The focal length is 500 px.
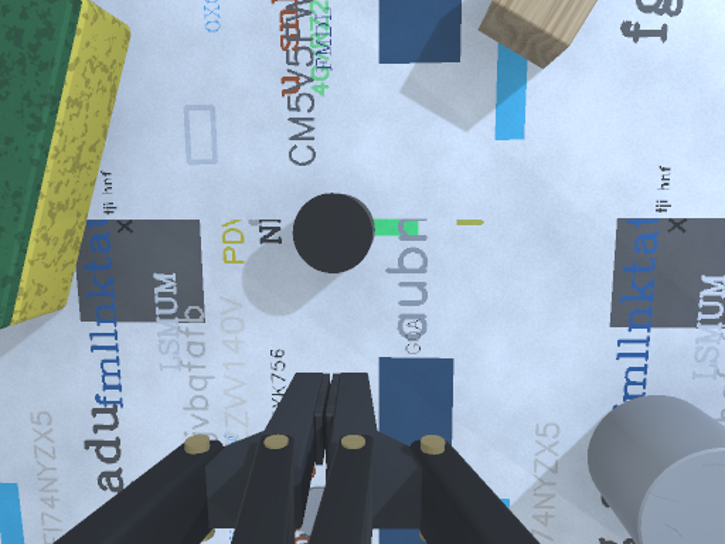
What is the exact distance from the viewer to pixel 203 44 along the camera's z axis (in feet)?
0.596

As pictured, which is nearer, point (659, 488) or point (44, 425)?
point (659, 488)

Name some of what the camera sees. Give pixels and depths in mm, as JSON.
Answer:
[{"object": "cylinder", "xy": [333, 233], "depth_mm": 167}]

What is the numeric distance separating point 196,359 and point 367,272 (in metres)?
0.078

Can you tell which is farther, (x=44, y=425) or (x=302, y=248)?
(x=44, y=425)

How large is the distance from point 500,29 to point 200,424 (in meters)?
0.186

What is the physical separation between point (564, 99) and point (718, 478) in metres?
0.131

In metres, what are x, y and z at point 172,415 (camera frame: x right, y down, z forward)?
(-0.078, 0.059, 0.204)

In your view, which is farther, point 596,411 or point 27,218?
point 596,411

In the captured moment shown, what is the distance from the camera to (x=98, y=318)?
0.655 feet

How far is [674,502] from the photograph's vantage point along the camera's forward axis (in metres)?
0.152

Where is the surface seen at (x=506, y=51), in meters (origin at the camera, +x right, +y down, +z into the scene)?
(0.051, -0.078, 0.175)

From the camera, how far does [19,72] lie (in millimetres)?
152

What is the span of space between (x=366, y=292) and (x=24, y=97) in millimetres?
128

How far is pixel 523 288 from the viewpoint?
187mm

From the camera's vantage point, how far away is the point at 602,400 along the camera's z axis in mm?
191

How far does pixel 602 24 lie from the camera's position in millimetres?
172

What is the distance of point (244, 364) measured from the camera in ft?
0.651
